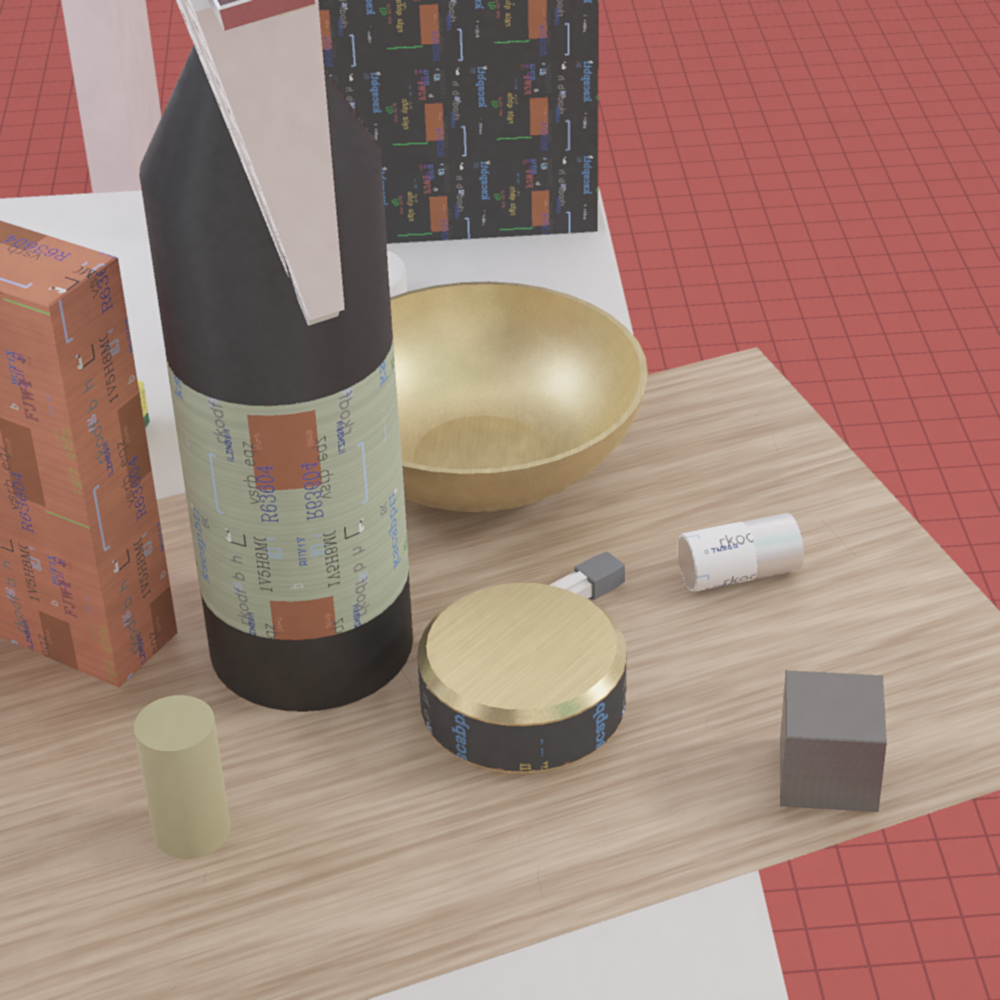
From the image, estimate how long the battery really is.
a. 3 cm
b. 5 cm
b.
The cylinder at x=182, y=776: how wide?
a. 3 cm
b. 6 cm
a.
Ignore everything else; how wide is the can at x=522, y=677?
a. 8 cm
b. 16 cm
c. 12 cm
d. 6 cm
a.
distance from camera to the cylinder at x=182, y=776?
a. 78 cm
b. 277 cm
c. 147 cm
a.
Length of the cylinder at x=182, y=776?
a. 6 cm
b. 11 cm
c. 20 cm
a.
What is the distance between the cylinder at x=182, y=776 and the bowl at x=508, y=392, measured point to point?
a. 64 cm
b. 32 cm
b.
